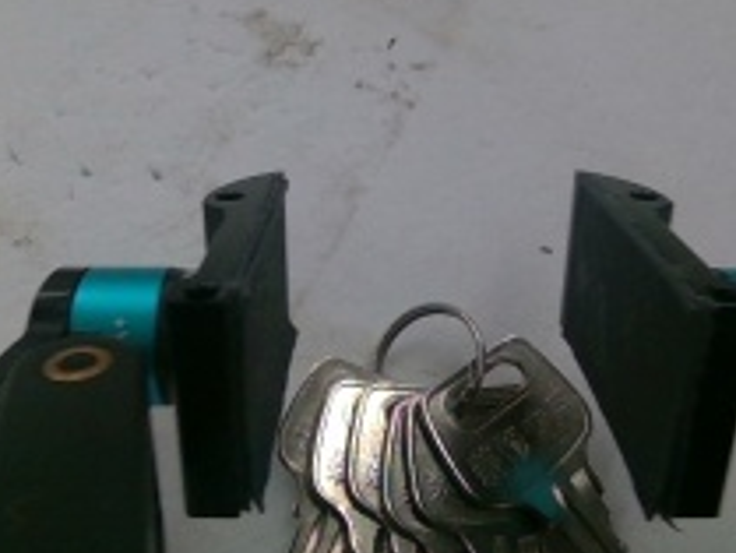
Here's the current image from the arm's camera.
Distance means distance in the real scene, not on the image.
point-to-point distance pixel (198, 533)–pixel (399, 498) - 29 millimeters
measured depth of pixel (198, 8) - 177 millimeters
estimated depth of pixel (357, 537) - 108 millimeters
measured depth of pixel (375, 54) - 166 millimeters
